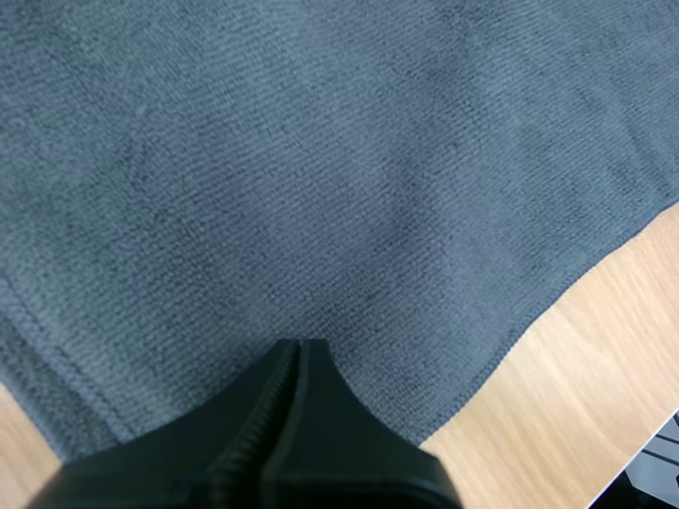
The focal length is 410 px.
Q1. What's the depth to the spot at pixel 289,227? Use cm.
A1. about 13.5 cm

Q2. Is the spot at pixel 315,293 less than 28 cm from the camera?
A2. yes

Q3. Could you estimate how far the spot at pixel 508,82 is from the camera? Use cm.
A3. about 16.7 cm

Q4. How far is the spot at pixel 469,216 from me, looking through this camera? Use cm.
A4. about 15.5 cm

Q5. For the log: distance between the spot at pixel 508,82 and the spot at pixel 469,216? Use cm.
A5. about 6.0 cm

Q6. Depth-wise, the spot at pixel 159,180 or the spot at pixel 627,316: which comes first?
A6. the spot at pixel 159,180

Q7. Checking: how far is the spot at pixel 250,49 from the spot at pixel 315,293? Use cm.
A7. about 8.3 cm

